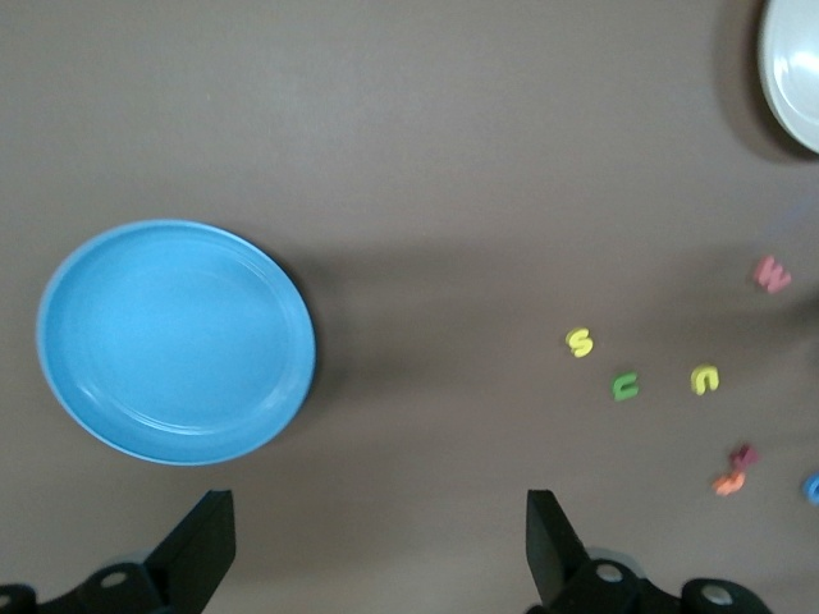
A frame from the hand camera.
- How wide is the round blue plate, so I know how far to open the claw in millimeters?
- 198 millimeters.
